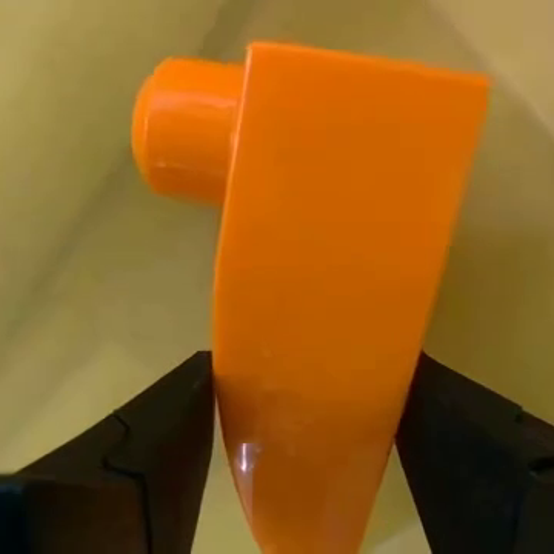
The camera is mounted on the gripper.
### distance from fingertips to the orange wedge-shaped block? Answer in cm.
5.5 centimetres in a straight line.

